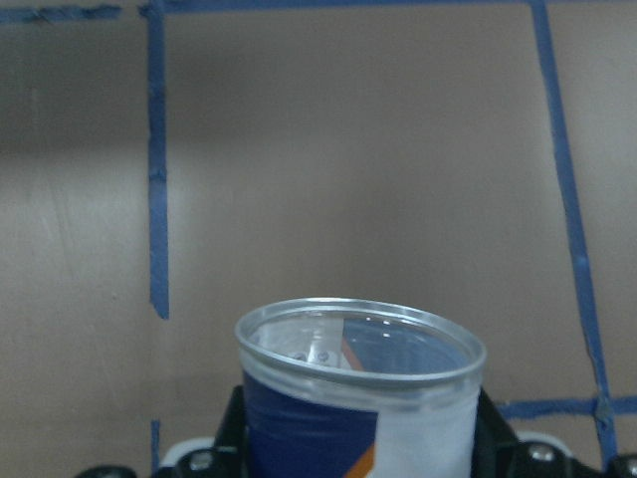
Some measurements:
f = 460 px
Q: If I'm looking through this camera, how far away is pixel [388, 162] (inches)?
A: 10.6 in
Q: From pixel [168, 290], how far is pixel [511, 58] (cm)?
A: 24.6 cm
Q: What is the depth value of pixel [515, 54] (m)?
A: 0.283 m
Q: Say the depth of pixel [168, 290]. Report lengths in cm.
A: 25.4 cm
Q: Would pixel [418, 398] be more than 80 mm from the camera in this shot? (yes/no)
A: yes
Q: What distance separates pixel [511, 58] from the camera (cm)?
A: 28.2 cm
